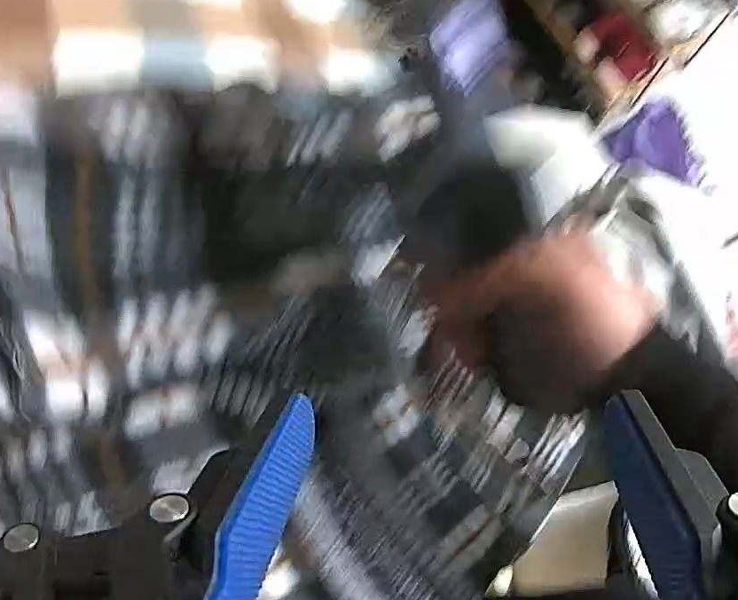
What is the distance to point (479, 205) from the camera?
11.41 inches

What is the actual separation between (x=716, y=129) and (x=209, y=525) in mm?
1735

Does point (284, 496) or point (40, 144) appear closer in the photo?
point (284, 496)

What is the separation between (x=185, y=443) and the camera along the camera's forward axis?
0.274 metres

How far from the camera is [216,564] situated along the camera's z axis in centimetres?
7.9

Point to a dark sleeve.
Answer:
(724, 421)

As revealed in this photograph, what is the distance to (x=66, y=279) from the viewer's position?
10.37 inches

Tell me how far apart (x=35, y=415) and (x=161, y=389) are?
0.073 meters

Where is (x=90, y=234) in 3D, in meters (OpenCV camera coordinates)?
(-0.159, -0.034, 0.279)

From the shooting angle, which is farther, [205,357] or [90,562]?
[205,357]

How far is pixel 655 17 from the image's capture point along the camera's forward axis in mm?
1155

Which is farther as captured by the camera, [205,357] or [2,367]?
[205,357]

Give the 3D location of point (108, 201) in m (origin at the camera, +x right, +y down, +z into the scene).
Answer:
(-0.155, -0.054, 0.292)

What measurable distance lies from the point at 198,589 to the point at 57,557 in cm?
2.8

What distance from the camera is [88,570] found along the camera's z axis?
0.075 m

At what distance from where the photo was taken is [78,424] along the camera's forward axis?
0.792ft

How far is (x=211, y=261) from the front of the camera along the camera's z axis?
32.6cm

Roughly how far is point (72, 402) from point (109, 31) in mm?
255
